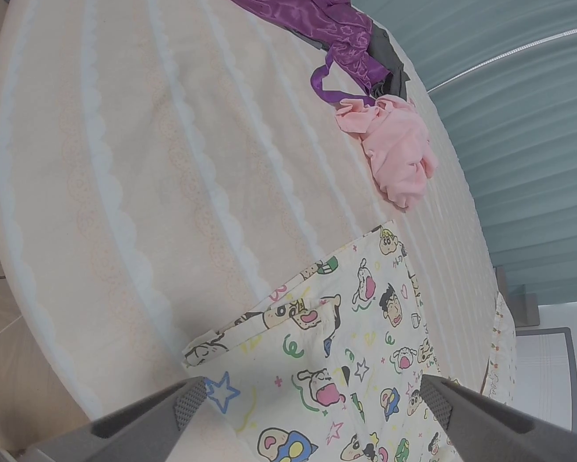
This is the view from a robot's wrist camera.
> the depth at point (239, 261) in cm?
It's about 18.0 cm away.
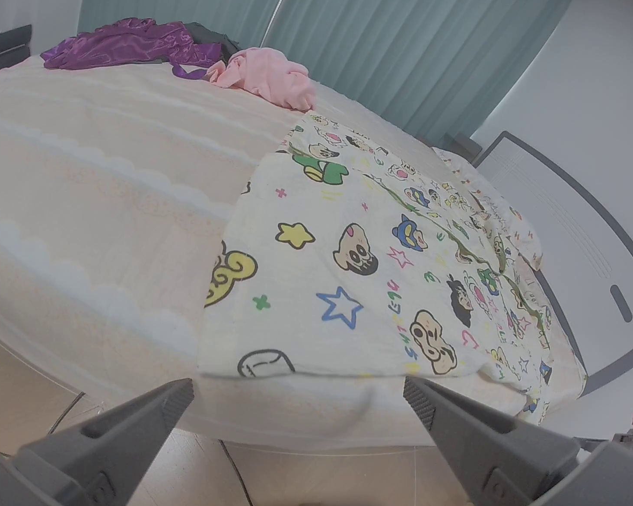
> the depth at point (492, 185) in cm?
It's about 117.3 cm away.
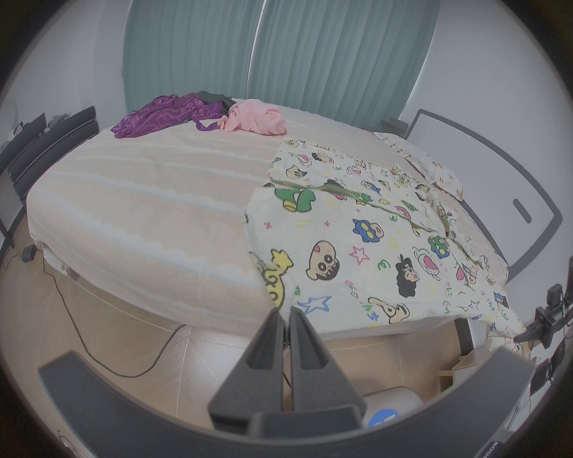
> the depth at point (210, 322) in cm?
It's about 17.9 cm away.
